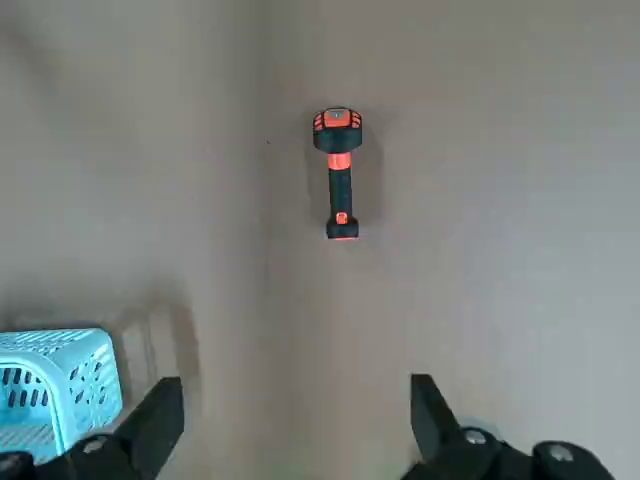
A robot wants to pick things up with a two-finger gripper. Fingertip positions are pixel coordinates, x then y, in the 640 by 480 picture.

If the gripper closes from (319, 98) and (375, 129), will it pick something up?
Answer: No

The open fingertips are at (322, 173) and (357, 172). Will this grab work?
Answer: Yes

